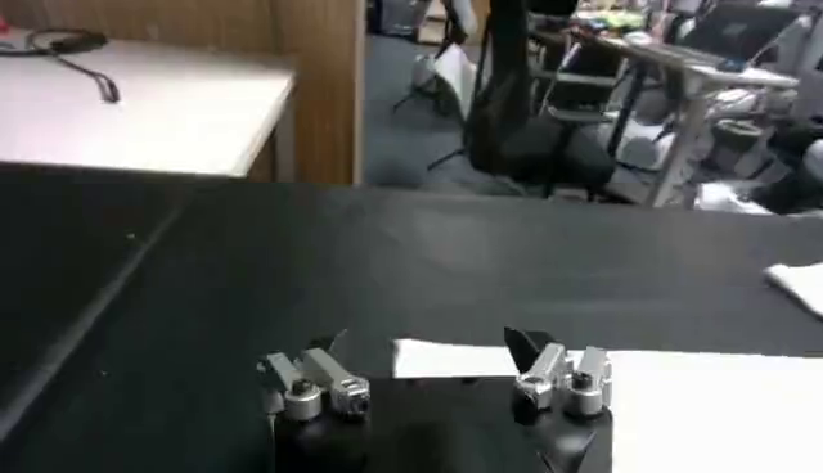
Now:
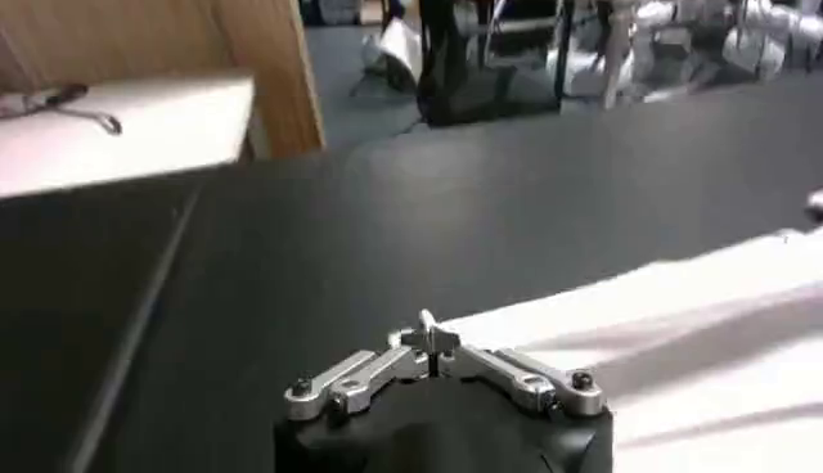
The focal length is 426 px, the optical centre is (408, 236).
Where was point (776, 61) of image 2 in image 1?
out of view
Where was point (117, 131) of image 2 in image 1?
[115, 101]
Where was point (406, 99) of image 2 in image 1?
[450, 126]
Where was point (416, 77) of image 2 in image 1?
[464, 107]
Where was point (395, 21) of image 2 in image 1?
[453, 46]
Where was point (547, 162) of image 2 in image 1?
[672, 290]
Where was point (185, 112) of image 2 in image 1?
[204, 97]
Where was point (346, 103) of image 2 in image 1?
[388, 120]
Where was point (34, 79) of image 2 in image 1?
[56, 20]
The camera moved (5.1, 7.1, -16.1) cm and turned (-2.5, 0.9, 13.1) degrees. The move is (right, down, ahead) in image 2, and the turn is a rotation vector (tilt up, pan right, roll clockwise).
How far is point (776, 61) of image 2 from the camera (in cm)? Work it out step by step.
Match in image 1: out of view, so can't triangulate
Depth by eye: about 167.7 cm
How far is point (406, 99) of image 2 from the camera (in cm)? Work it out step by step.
Match in image 1: (450, 126)
Lens distortion: small
Without the rotation = (450, 126) rotated by (2.5, -0.9, -13.1) degrees = (415, 100)
Parallax in x = 415 - 406 = 9 px, too small to triangulate
Depth by eye: about 323.8 cm
